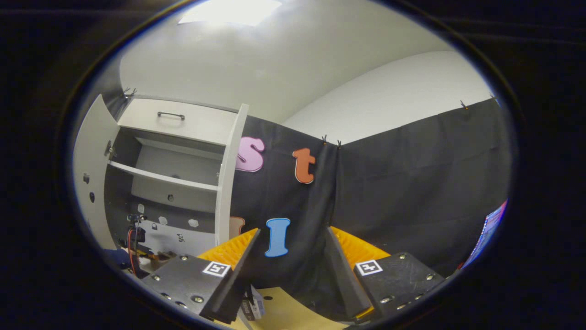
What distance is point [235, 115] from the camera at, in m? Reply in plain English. Point [235, 115] sits about 0.462 meters away.
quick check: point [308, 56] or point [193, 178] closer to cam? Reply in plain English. The nearer one is point [193, 178].
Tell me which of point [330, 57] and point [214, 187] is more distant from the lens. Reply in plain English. Point [330, 57], by depth.
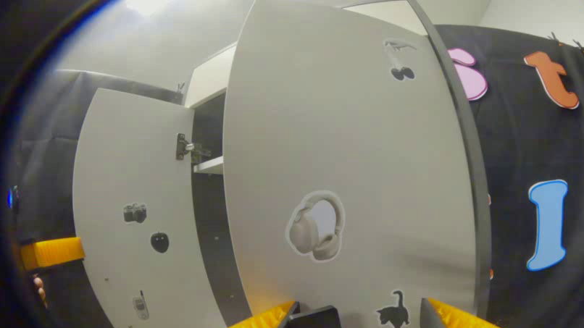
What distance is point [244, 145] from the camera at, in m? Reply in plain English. Point [244, 145] sits about 0.149 meters away.
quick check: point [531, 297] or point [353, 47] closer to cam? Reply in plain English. The nearer one is point [353, 47].
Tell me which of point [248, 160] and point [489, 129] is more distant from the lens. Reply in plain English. Point [489, 129], by depth.
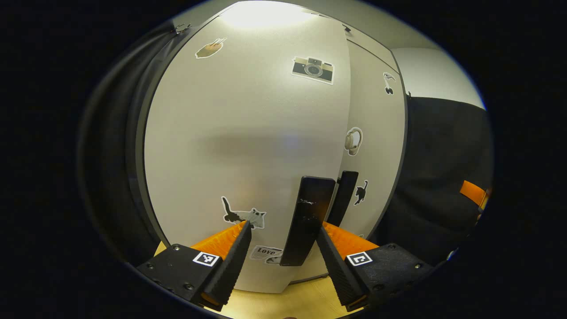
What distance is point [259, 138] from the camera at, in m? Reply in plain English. Point [259, 138] sits about 0.110 meters away.
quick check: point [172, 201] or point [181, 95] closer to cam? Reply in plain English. The nearer one is point [181, 95].
